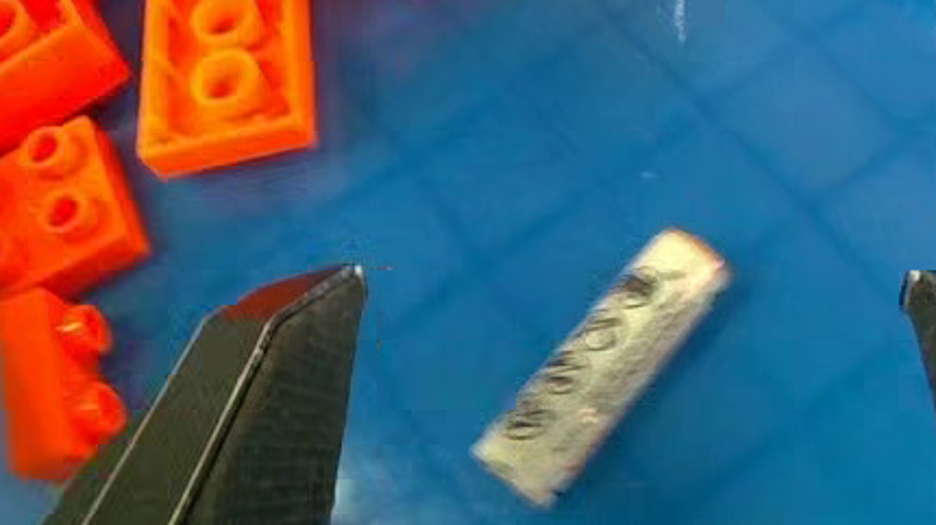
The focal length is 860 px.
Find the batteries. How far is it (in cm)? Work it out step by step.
Position in the image: (604, 362)
Opposite edges: (505, 483), (709, 247)
Apparent span = √((709 - 505)² + (483 - 247)²) = 312 px
Actual span ≈ 5.1 cm
Depth = focal length · actual span / apparent span = 860 · 5.1 / 312 = 14.1 cm
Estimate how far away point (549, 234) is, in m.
0.161
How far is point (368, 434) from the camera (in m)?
0.149
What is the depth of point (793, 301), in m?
0.148
